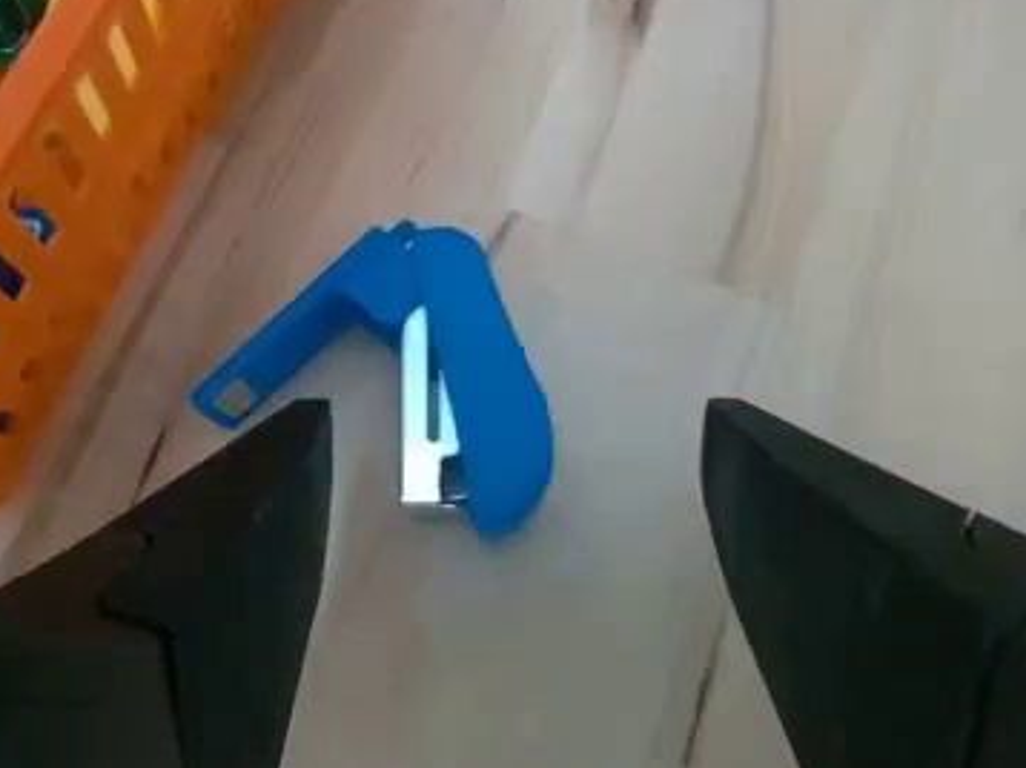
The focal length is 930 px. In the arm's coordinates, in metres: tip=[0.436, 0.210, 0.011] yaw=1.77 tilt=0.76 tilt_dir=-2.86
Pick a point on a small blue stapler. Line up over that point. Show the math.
Small blue stapler: at (439, 371)
Spot straight below the gripper: (524, 442)
Error right in the image ~ -0.010 m
Error up in the image ~ 0.009 m
Image right, in the arm's axes = (cos(yaw), sin(yaw)) = (cos(1.77), sin(1.77)) = (-0.198, 0.980)
Image up, in the arm's axes = (-sin(yaw), cos(yaw)) = (-0.980, -0.198)
Move = error right * image right + error up * image up = -0.010 * (-0.198, 0.980) + 0.009 * (-0.980, -0.198) = (-0.007, -0.012) m
Goal = tip + move = (0.436, 0.210) + (-0.007, -0.012) = (0.429, 0.198) m
Distance to move = sqrt((-0.007)**2 + (-0.012)**2) = 0.014 m
Already lined up (within 0.02 m)? 0.014 < 0.02, so yes
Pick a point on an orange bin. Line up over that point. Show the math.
Orange bin: at (161, 67)
Spot straight below the gripper: (524, 442)
Error right in the image ~ -0.044 m
Error up in the image ~ 0.045 m
Image right, in the arm's axes = (cos(yaw), sin(yaw)) = (cos(1.77), sin(1.77)) = (-0.198, 0.980)
Image up, in the arm's axes = (-sin(yaw), cos(yaw)) = (-0.980, -0.198)
Move = error right * image right + error up * image up = -0.044 * (-0.198, 0.980) + 0.045 * (-0.980, -0.198) = (-0.035, -0.052) m
Goal = tip + move = (0.436, 0.210) + (-0.035, -0.052) = (0.401, 0.158) m
Distance to move = sqrt((-0.035)**2 + (-0.052)**2) = 0.063 m
Already lined up (within 0.02 m)? 0.063 >= 0.02, so no
